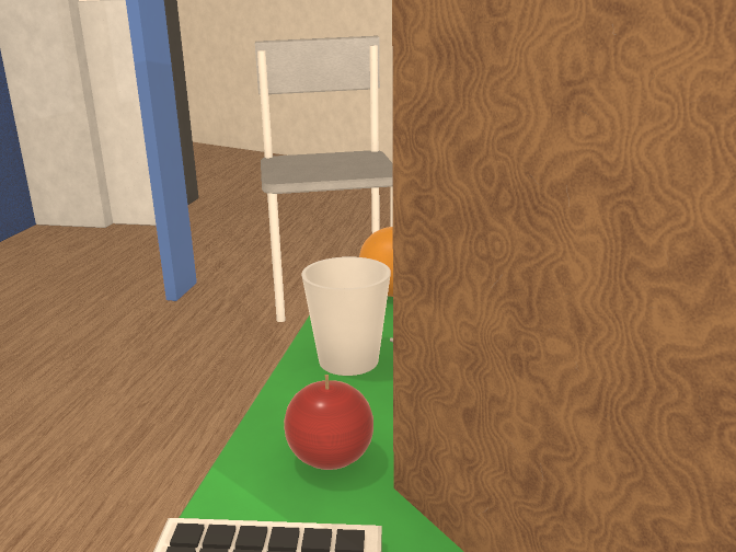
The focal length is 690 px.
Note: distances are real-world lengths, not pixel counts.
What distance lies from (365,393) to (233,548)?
0.20 metres

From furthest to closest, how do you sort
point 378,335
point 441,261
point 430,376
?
1. point 378,335
2. point 430,376
3. point 441,261

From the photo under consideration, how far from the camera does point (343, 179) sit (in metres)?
2.12

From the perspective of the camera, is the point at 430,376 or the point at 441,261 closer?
the point at 441,261

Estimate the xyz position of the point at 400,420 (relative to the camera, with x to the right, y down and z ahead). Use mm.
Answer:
(20, 90, 435)

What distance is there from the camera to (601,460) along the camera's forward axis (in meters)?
0.30

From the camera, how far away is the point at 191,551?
0.39 meters

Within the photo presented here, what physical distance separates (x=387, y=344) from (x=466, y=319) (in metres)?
0.30

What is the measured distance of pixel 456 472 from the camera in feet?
1.30

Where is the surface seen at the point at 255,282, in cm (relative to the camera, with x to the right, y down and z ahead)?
(-42.0, 2.3, 257.6)

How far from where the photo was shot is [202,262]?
278.0cm

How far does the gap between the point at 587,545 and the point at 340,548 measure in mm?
136

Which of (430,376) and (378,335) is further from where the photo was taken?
(378,335)

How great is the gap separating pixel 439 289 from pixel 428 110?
0.09 m

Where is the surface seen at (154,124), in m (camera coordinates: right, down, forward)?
(-0.683, -0.486, 2.190)

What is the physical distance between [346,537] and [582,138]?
255 millimetres

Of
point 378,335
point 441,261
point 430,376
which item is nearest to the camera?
point 441,261

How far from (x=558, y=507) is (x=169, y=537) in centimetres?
22.0

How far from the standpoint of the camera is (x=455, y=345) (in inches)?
14.62

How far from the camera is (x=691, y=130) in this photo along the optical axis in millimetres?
238

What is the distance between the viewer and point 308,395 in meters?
0.47

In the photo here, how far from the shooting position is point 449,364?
379 mm
